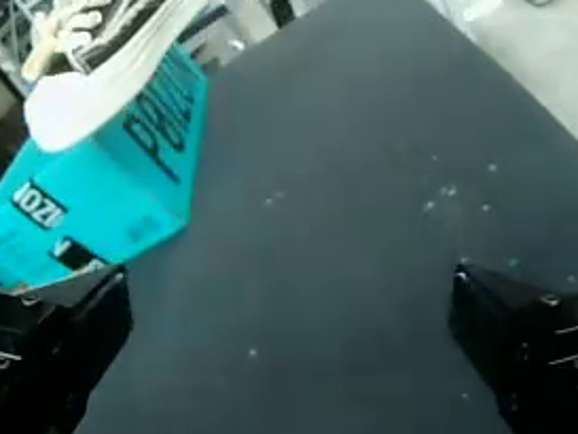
[request] Looking at this photo, what's the depth of the spot at (382, 75)? Answer in centimetres. Say it as you would aloud.
[reply] Fifty centimetres
[request] Looking at this photo, what's the depth of the spot at (20, 104)? Answer in centimetres. Say it as you would aloud.
[reply] Three hundred fifty-one centimetres
[request] Looking at this photo, what's the depth of the spot at (58, 217)? Answer in centimetres. Say it as you would aloud.
[reply] Forty-nine centimetres
[request] Looking at this photo, what's the depth of the spot at (339, 130)? Answer in centimetres. Say it as you would aloud.
[reply] Forty-seven centimetres
[request] Looking at this photo, what's the depth of the spot at (530, 231)? Answer in centimetres. Say it as you would aloud.
[reply] Twenty-seven centimetres
[request] Looking at this photo, what's the depth of the spot at (109, 189)? Answer in centimetres. Say it as you would aloud.
[reply] Forty-seven centimetres
[request] From the camera, how far is the spot at (346, 333)? Answer in centimetres. Say it as you would aloud.
[reply] Thirty-one centimetres
[request] Can you estimate how far the spot at (58, 217) is from the spot at (109, 189)? Answer in centimetres. Say it as you would aloud.
[reply] Nine centimetres
